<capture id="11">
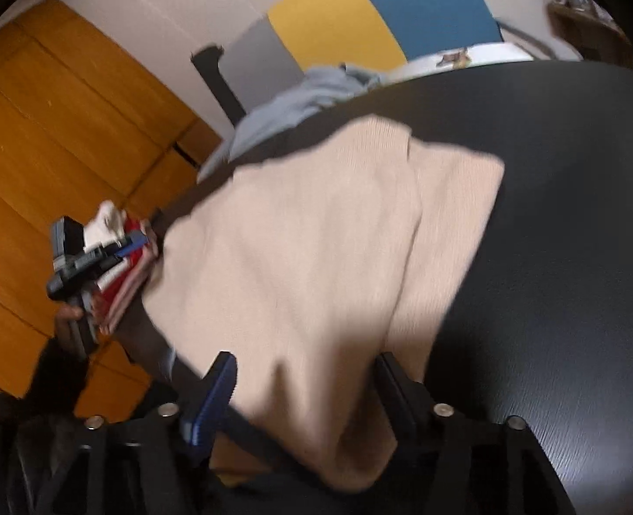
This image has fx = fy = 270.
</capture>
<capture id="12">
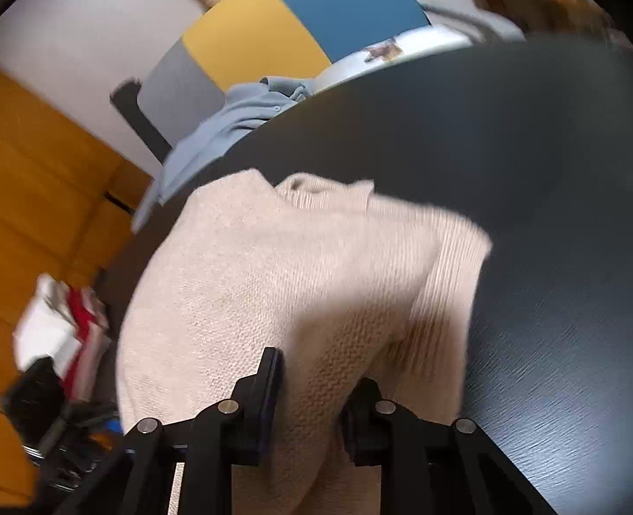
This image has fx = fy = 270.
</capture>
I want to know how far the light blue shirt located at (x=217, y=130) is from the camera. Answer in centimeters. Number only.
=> 74.9
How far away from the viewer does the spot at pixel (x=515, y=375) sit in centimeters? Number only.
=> 9.5
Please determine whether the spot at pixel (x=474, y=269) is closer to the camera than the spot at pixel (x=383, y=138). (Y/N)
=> Y
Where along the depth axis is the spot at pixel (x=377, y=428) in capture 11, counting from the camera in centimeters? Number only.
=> 11.0
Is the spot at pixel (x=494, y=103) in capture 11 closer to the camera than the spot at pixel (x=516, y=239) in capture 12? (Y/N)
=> N
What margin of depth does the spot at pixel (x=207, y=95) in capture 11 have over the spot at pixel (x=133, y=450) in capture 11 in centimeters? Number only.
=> 128.0
